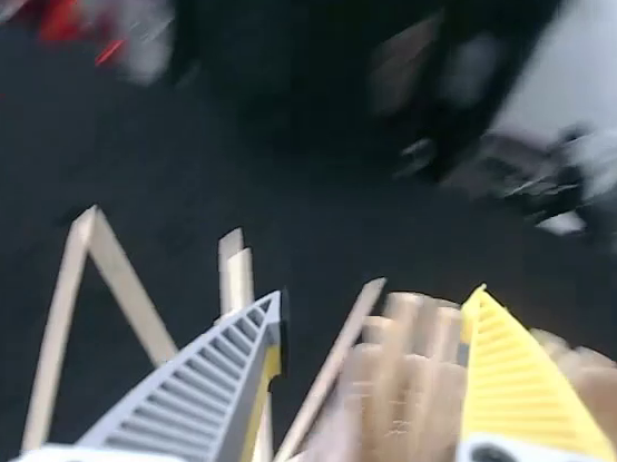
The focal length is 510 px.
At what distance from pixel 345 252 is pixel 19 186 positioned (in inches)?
10.42

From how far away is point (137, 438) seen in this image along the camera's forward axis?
8.1 centimetres

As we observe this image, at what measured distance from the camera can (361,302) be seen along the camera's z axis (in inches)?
15.86

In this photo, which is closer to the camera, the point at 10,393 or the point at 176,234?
the point at 10,393

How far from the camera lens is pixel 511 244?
1.572ft

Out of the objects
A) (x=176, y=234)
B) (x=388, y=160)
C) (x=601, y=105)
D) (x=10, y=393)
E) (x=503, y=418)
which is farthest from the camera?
(x=601, y=105)

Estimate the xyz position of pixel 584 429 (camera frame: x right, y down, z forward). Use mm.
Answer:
(44, 32, 82)

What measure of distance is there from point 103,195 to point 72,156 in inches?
1.95

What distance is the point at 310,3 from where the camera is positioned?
530 millimetres

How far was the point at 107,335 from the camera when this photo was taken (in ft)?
1.127

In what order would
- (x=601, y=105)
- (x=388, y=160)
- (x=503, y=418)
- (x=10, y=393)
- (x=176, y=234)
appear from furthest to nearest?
(x=601, y=105) → (x=388, y=160) → (x=176, y=234) → (x=10, y=393) → (x=503, y=418)

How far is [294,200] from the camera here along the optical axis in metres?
0.452

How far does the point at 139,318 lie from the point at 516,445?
0.318 meters

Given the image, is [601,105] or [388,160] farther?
[601,105]

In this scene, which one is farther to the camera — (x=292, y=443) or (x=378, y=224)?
(x=378, y=224)

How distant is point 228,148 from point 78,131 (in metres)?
0.130

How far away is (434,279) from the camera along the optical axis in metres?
0.432

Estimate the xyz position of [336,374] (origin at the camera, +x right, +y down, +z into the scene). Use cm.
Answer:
(2.0, 10.2, 36.3)

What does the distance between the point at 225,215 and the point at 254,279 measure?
6.6 centimetres

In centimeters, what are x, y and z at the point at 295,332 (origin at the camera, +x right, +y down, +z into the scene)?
(-0.9, 7.4, 37.5)

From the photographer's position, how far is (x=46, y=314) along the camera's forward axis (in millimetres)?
345

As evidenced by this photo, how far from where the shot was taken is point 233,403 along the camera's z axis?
9.0 cm

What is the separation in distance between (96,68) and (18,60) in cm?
6.9
